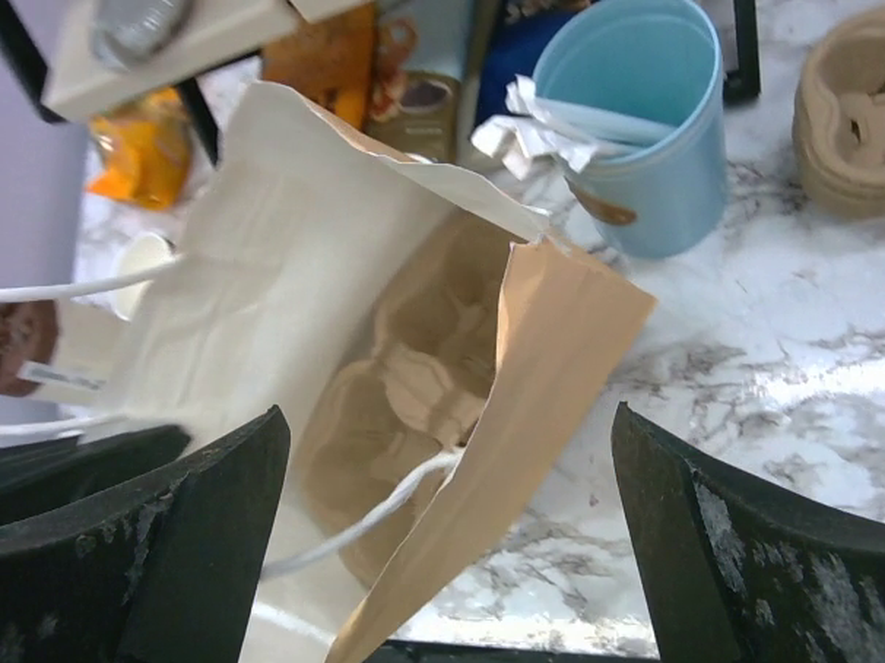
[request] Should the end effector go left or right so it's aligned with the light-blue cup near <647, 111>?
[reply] Right
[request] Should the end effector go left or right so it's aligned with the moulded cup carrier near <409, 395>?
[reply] Left
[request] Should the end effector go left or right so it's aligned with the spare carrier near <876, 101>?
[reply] Right
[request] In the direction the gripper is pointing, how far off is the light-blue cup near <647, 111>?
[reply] About 11.6 inches
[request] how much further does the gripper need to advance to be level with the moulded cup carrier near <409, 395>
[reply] About 3.5 inches
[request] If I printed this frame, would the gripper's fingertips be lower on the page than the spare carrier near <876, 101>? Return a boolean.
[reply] True
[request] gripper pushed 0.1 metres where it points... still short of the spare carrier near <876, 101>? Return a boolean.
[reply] True
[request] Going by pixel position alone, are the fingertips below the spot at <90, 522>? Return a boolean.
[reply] False
